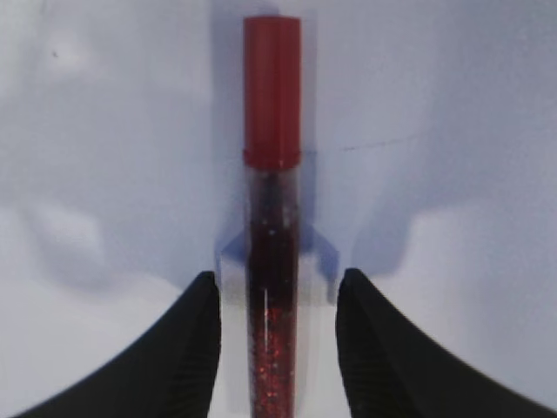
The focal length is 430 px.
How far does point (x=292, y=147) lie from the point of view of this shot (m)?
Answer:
Its depth is about 0.099 metres.
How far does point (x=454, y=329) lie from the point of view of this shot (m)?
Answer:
Its depth is about 0.132 metres.
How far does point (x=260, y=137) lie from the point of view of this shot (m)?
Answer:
Its depth is about 0.096 metres.
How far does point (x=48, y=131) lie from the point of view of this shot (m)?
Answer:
Its depth is about 0.108 metres.
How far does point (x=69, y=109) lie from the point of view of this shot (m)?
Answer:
Its depth is about 0.106 metres.
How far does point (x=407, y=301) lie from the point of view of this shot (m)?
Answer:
Its depth is about 0.128 metres.
